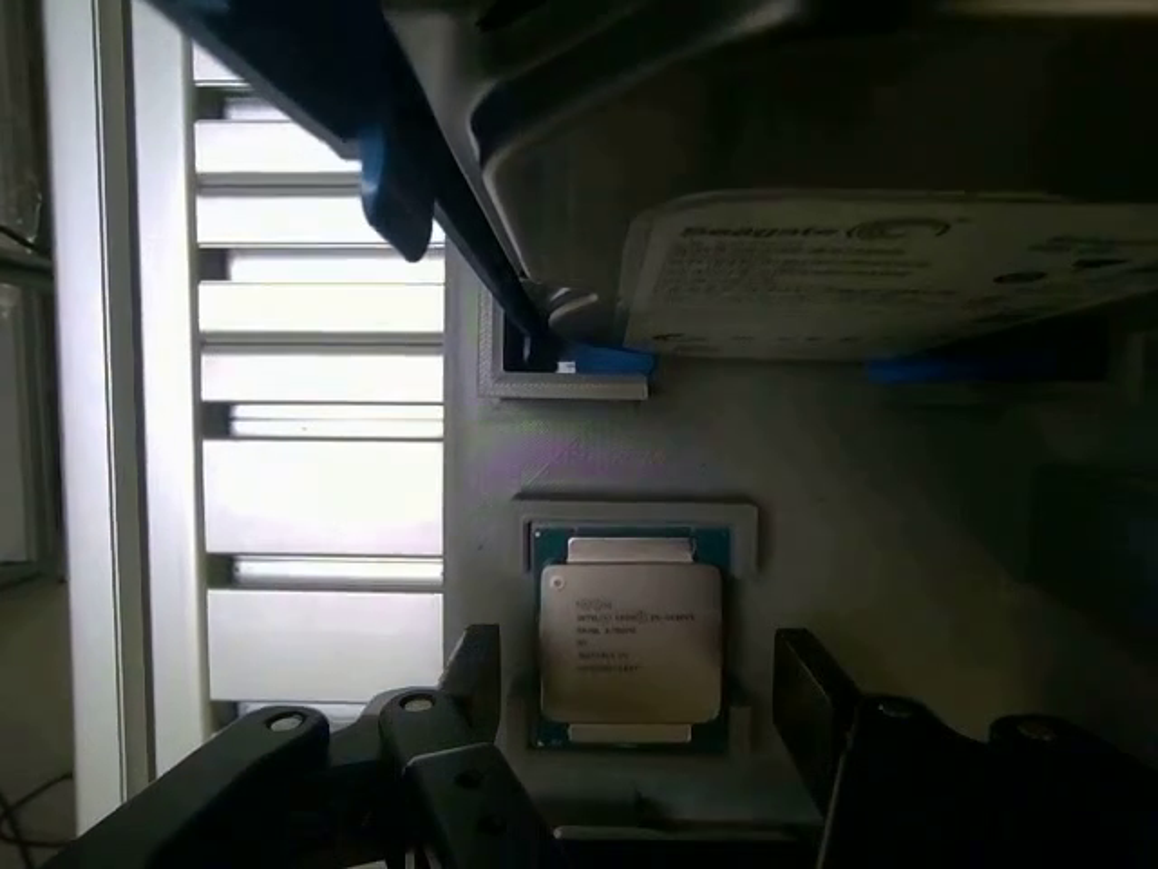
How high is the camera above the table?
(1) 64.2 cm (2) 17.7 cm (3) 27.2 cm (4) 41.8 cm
2
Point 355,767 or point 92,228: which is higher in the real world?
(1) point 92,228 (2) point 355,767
2
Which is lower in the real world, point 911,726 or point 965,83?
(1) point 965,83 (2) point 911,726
2
